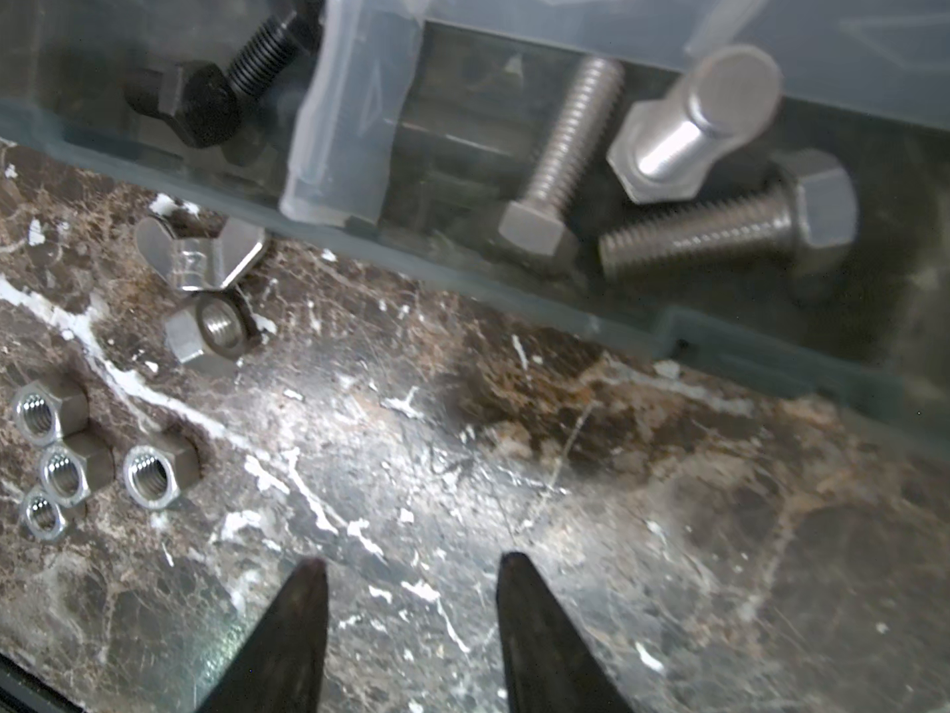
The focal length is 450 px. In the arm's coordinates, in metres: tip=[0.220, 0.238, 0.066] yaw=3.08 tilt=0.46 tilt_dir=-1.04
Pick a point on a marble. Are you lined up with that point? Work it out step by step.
Marble: pixel (467, 481)
Spot straight below the gripper: (454, 471)
Error right in the picture ≈ 0.004 m
Error up in the picture ≈ -0.003 m
Picture right, in the arm's axes = (cos(yaw), sin(yaw)) = (cos(3.08), sin(3.08)) = (-0.998, 0.062)
Picture up, in the arm's axes = (-sin(yaw), cos(yaw)) = (-0.062, -0.998)
Move = error right × picture right + error up × picture up = 0.004 × (-0.998, 0.062) + (-0.003) × (-0.062, -0.998) = (-0.004, 0.003) m
Goal = tip + move = (0.220, 0.238) + (-0.004, 0.003) = (0.216, 0.241) m
Distance to move = √((-0.004)² + 0.003²) = 0.005 m
Lined up (within 0.02 m)? 0.005 < 0.02, so yes
